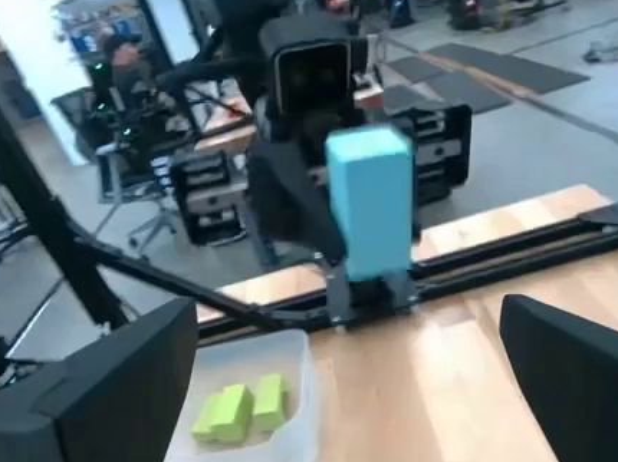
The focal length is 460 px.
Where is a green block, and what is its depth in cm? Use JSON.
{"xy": [272, 385], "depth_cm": 54.4}
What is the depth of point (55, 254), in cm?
58.5
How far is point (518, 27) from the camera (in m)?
5.403
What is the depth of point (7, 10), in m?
4.429
